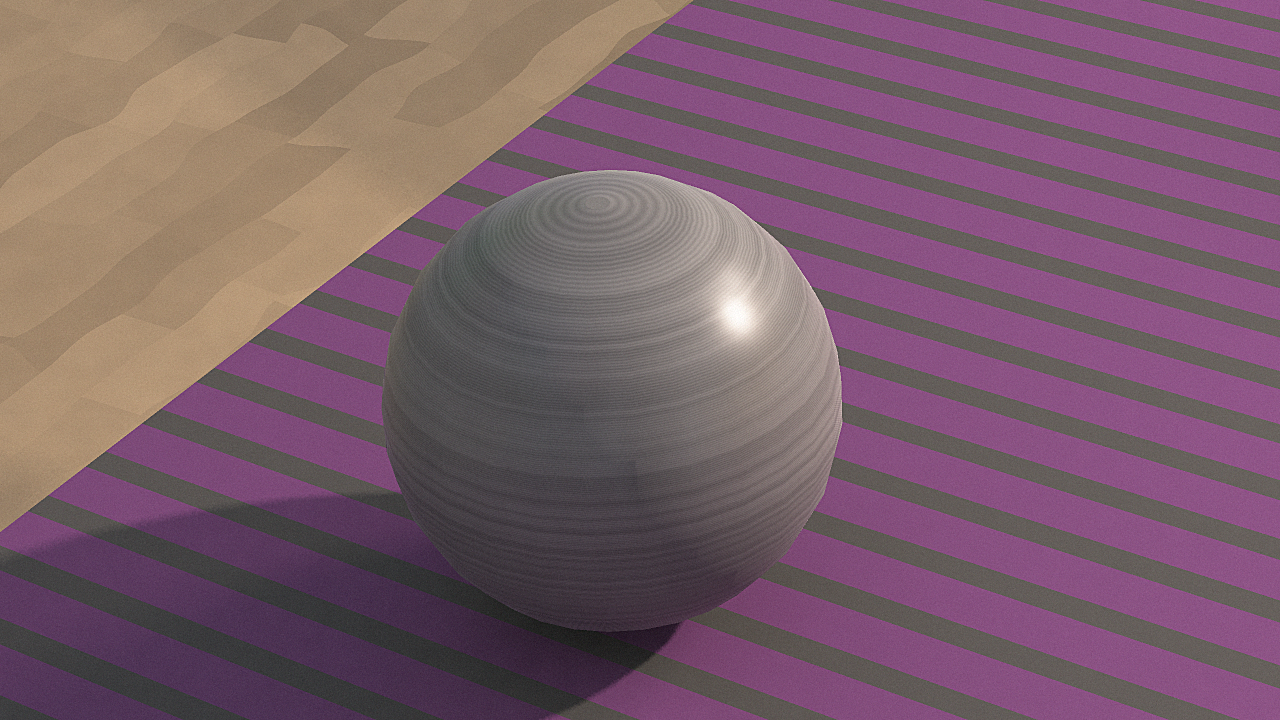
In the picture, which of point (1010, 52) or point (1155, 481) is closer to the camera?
point (1155, 481)

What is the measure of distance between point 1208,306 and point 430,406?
15.7 cm

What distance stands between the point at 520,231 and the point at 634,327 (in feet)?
0.079

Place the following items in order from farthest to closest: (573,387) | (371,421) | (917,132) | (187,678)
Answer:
(917,132) → (371,421) → (187,678) → (573,387)

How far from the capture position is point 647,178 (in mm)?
474

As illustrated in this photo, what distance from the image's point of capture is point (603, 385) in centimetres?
44.9

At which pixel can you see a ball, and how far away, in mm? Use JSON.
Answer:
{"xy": [612, 401], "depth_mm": 449}

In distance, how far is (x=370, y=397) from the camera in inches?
21.53

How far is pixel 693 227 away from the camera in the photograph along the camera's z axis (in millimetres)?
463

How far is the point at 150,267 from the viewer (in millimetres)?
1910

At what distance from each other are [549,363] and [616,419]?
1.2 centimetres

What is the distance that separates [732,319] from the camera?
1.495 ft

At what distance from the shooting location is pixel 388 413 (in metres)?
0.473

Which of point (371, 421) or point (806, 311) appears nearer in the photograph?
point (806, 311)

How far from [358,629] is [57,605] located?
0.047 meters

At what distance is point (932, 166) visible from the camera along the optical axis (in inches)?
23.58

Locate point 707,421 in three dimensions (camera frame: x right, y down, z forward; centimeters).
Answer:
(0.9, 0.8, 45.2)

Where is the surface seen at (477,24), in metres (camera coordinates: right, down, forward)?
(-0.105, -0.216, 2.139)
